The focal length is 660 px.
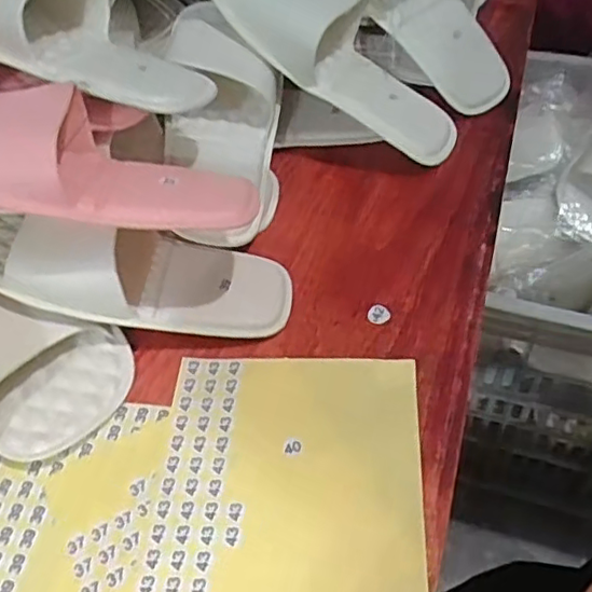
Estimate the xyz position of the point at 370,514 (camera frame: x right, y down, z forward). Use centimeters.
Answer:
(4.2, 12.3, 37.4)

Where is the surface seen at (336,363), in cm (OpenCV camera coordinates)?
(2.7, 4.5, 43.7)

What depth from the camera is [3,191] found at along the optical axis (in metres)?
0.382

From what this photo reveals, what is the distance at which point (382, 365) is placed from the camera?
0.434 meters

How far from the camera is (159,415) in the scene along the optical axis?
428 mm

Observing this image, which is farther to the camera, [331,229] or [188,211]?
[331,229]

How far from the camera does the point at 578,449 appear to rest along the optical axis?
771 millimetres

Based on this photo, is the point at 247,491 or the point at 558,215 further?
the point at 558,215

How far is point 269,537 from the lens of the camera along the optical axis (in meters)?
0.373

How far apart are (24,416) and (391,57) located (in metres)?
0.448

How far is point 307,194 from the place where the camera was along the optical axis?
0.559m

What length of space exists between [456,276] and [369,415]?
0.132 meters

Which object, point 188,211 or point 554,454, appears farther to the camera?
point 554,454

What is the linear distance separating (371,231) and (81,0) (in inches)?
11.60

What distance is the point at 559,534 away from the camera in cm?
89.0

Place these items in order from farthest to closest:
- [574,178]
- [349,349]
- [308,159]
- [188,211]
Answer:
[574,178] → [308,159] → [349,349] → [188,211]

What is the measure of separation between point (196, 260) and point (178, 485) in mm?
167

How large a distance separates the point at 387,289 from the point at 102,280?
7.84 inches

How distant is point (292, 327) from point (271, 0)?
0.298 m

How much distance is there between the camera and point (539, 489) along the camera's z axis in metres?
0.878

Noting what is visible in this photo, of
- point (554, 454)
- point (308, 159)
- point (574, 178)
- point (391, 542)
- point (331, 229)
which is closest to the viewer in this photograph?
point (391, 542)

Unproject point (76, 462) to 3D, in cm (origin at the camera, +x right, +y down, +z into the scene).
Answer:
(-13.6, 10.2, 41.2)

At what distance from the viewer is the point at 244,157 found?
53.5 cm
